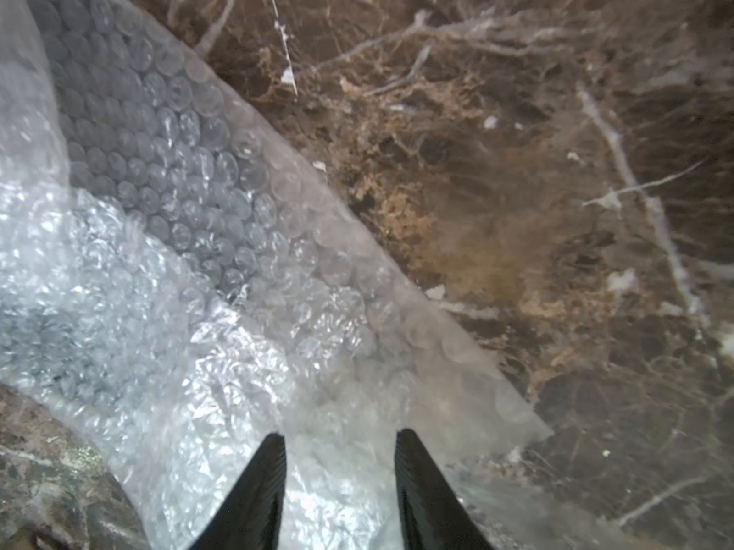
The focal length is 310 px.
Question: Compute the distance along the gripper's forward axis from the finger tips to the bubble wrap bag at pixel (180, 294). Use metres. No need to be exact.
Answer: The bubble wrap bag at pixel (180, 294) is 0.05 metres ahead.

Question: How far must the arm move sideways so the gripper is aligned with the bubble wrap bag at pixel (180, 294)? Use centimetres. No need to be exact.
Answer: 7 centimetres left, roughly.

